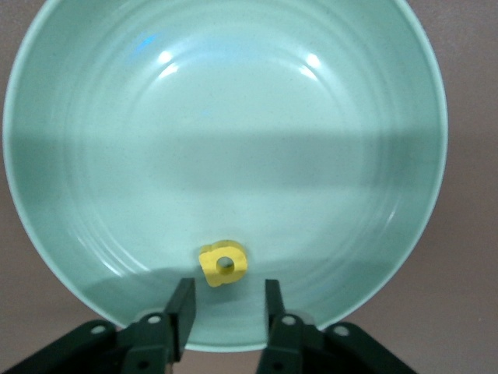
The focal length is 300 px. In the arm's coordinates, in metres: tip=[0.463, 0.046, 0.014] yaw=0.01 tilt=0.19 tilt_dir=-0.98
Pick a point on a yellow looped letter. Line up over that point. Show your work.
Yellow looped letter: pixel (223, 264)
Where the gripper would land: (229, 284)
Gap right in the image ≈ -0.003 m
Gap up in the image ≈ 0.013 m
Image right, in the arm's axes = (cos(yaw), sin(yaw)) = (cos(0.01), sin(0.01)) = (1.000, 0.010)
Image up, in the arm's axes = (-sin(yaw), cos(yaw)) = (-0.010, 1.000)
Move = gap right × image right + gap up × image up = -0.003 × (1.000, 0.010) + 0.013 × (-0.010, 1.000) = (-0.003, 0.013) m
Goal = tip + move = (0.463, 0.046) + (-0.003, 0.013) = (0.460, 0.059) m
Distance to move = √((-0.003)² + 0.013²) = 0.013 m
Already lined up (within 0.02 m)? 0.013 < 0.02, so yes
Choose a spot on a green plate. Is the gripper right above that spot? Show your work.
Green plate: pixel (94, 156)
Where the gripper would land: (229, 284)
Gap right in the image ≈ -0.063 m
Gap up in the image ≈ 0.079 m
Image right, in the arm's axes = (cos(yaw), sin(yaw)) = (cos(0.01), sin(0.01)) = (1.000, 0.010)
Image up, in the arm's axes = (-sin(yaw), cos(yaw)) = (-0.010, 1.000)
Move = gap right × image right + gap up × image up = -0.063 × (1.000, 0.010) + 0.079 × (-0.010, 1.000) = (-0.064, 0.078) m
Goal = tip + move = (0.463, 0.046) + (-0.064, 0.078) = (0.399, 0.124) m
Distance to move = √((-0.064)² + 0.078²) = 0.101 m
Lined up (within 0.02 m)? 0.101 ≥ 0.02, so no
